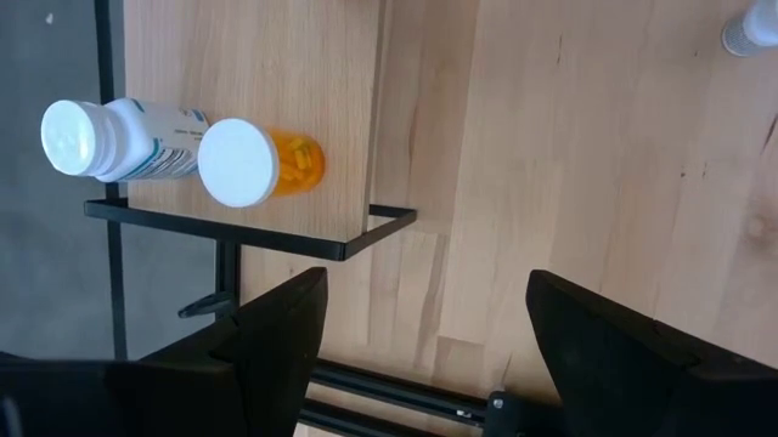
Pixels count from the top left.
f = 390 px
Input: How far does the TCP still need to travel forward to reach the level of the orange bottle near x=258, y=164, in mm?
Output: 101
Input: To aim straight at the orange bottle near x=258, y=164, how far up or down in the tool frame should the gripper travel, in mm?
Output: up by 15
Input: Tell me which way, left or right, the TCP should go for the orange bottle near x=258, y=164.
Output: left
